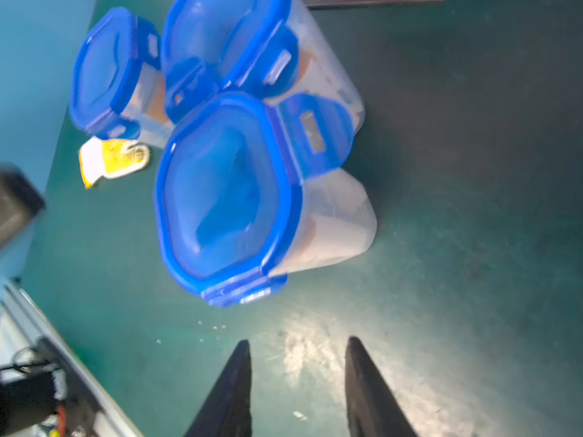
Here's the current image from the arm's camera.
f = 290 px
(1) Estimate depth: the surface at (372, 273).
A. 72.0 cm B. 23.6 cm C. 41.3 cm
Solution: B
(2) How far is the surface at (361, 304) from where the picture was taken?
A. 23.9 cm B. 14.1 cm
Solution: A
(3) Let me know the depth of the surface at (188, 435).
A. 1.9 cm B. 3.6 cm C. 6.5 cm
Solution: C
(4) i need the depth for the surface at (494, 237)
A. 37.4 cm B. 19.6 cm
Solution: B
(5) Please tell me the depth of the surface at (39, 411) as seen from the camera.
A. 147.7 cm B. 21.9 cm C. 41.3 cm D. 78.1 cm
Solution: C
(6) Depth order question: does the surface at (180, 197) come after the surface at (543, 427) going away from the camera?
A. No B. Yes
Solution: A
